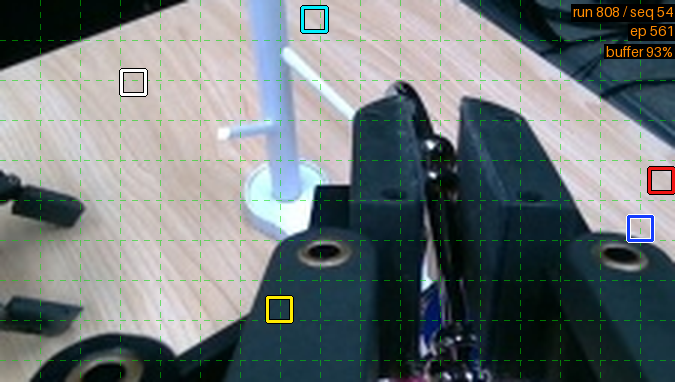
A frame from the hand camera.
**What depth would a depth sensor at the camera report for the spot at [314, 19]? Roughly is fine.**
approx. 594 mm

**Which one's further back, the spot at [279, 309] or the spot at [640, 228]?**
the spot at [640, 228]

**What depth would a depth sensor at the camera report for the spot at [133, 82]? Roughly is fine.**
approx. 550 mm

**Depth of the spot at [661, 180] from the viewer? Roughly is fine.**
approx. 456 mm

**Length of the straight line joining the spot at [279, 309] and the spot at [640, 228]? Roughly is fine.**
approx. 423 mm

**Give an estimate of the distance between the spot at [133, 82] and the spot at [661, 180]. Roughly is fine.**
approx. 425 mm

